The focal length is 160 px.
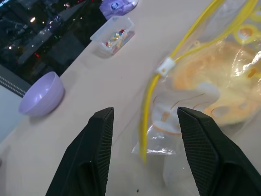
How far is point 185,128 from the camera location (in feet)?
0.30

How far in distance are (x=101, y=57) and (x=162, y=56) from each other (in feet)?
0.68

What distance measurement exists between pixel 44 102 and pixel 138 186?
0.994ft

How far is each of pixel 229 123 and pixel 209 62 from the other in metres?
0.07

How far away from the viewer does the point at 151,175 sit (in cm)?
18.2

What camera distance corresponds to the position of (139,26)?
434 millimetres

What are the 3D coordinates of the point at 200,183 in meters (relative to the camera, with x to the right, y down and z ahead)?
(0.031, 0.037, 0.071)

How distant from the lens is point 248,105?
154mm

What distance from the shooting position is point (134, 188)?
0.603 ft

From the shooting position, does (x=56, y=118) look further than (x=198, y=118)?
Yes

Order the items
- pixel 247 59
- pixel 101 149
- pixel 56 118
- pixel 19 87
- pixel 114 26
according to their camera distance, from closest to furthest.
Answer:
1. pixel 101 149
2. pixel 247 59
3. pixel 56 118
4. pixel 114 26
5. pixel 19 87

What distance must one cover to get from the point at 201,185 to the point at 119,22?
0.50 meters

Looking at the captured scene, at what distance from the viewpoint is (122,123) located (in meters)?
0.25

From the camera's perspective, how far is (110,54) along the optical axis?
427mm

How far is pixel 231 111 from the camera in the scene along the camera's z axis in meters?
0.15

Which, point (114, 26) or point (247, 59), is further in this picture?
point (114, 26)

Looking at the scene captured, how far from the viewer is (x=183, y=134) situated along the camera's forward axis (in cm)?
9.6

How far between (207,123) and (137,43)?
344 millimetres

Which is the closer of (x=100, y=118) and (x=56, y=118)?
(x=100, y=118)

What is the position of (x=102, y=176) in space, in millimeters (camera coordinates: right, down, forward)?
(-11, 32, 68)

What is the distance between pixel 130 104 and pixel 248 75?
166 mm

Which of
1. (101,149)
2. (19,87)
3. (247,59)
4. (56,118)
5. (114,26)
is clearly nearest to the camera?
(101,149)

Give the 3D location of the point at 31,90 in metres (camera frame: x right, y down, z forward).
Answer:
(-0.267, -0.026, 0.436)
